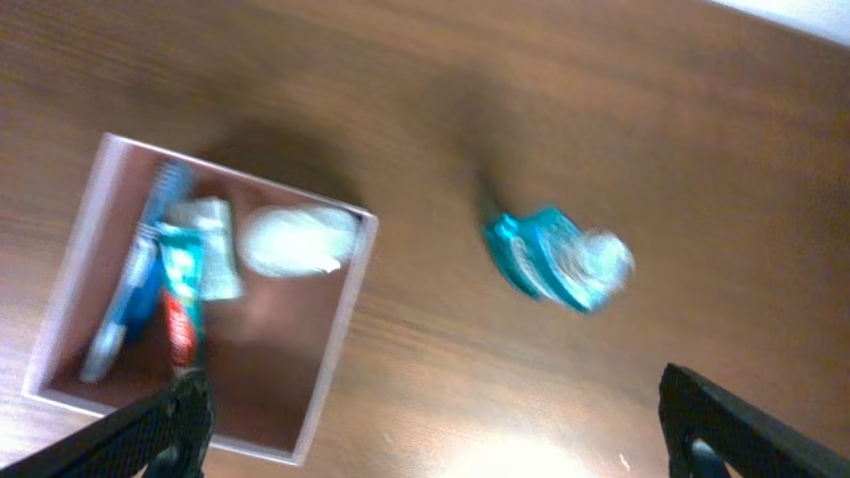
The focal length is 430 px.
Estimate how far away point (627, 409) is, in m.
0.425
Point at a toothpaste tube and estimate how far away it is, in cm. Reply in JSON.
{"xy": [181, 240], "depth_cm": 33.7}
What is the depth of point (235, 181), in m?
0.396
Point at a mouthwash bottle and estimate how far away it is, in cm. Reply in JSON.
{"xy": [567, 264], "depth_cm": 25.9}
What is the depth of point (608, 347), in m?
0.425
